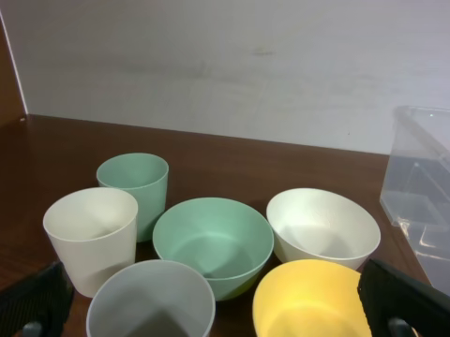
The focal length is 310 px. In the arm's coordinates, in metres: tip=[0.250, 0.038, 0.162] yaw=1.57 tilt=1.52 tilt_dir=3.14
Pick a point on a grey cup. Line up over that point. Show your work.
Grey cup: pixel (152, 301)
Spot straight below the gripper: below the image
Offset right in the image ≈ -0.042 m
Offset up in the image ≈ 0.084 m
Image right, in the arm's axes = (cos(yaw), sin(yaw)) = (cos(1.57), sin(1.57)) = (0.001, 1.000)
Image up, in the arm's axes = (-sin(yaw), cos(yaw)) = (-1.000, 0.001)
Move = offset right × image right + offset up × image up = -0.042 × (0.001, 1.000) + 0.084 × (-1.000, 0.001) = (-0.084, -0.042) m
New position = tip + move = (0.250, 0.038) + (-0.084, -0.042) = (0.166, -0.004) m
Length of the move = √((-0.084)² + (-0.042)²) = 0.094 m
Lined up before moving (within 0.02 m)? 0.094 ≥ 0.02, so no
